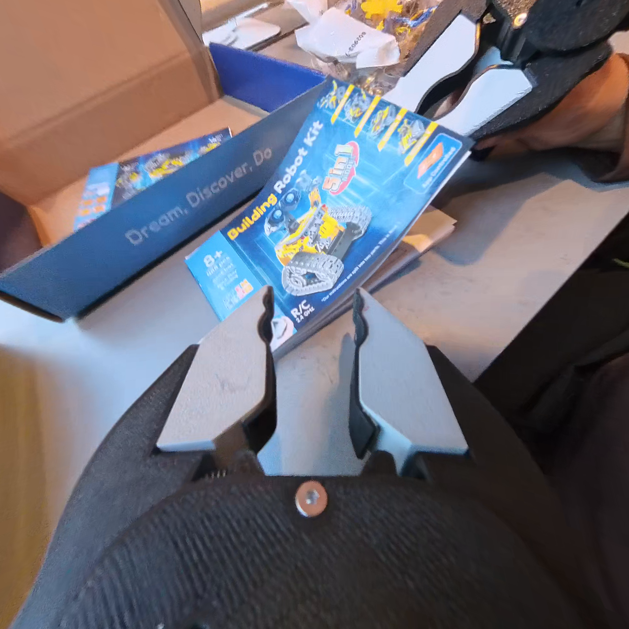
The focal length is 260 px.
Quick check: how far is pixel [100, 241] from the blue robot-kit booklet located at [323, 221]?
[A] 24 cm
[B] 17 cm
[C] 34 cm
B
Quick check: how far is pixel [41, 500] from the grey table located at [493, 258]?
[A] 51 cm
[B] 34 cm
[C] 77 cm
B
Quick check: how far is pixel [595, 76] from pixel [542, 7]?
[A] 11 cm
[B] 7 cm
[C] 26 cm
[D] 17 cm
B
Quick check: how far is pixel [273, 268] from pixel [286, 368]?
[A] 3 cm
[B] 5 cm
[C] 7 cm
C
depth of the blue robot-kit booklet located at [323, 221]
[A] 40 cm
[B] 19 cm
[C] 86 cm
B
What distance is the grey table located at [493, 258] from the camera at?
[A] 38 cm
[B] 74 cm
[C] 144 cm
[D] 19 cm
D
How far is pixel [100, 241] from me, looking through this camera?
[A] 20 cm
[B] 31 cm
A
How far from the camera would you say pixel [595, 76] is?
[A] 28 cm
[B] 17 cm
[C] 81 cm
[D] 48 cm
B
